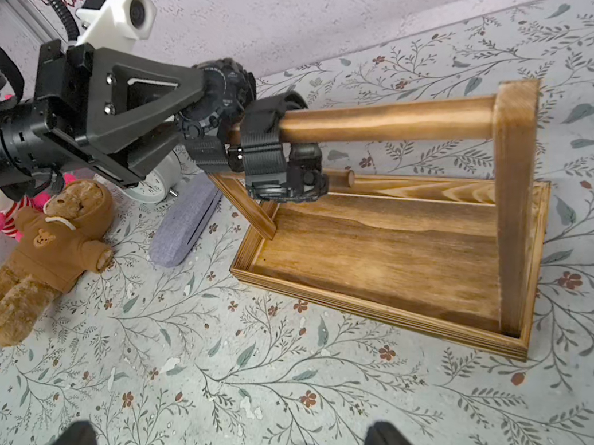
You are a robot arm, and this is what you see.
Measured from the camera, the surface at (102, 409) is 465 mm away.
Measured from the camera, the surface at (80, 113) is 235 mm away.
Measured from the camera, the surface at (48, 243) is 583 mm away.
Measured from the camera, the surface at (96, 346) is 527 mm away.
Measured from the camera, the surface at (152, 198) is 637 mm away.
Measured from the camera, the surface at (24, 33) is 729 mm away.
